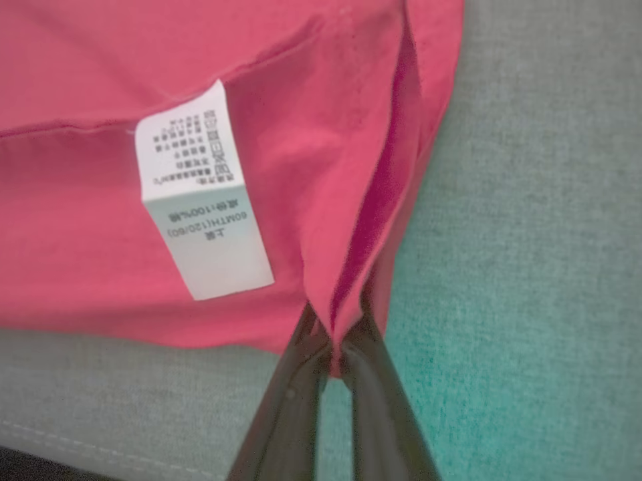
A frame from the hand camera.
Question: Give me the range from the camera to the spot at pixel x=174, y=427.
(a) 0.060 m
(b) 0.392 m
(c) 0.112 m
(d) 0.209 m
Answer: c

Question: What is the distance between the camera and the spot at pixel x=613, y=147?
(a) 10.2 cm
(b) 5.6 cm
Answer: a

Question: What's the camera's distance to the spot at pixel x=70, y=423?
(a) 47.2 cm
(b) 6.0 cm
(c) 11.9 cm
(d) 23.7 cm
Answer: c

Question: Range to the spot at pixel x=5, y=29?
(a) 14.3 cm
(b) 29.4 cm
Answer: a

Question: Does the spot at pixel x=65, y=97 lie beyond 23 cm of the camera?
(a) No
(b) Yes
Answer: a

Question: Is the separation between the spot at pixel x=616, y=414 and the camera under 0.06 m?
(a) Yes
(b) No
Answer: b

